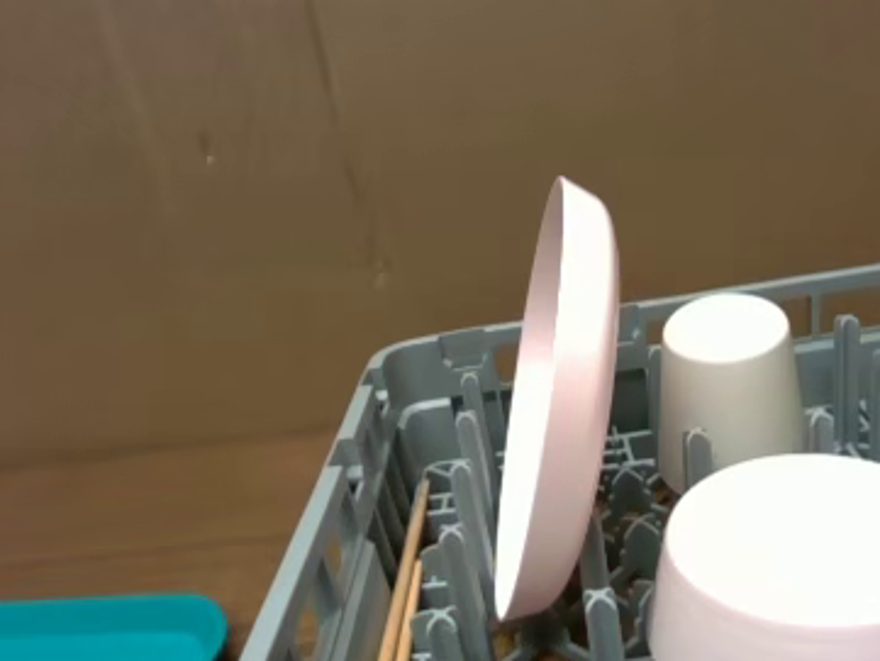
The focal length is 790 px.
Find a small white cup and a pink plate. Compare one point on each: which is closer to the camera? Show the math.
Small white cup: pixel (730, 367), depth ≈ 34.9 cm
Pink plate: pixel (561, 398), depth ≈ 25.3 cm
Depths: 25.3 < 34.9
Closer: pink plate
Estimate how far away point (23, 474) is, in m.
0.69
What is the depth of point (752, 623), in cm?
23.9
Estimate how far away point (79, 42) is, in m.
0.54
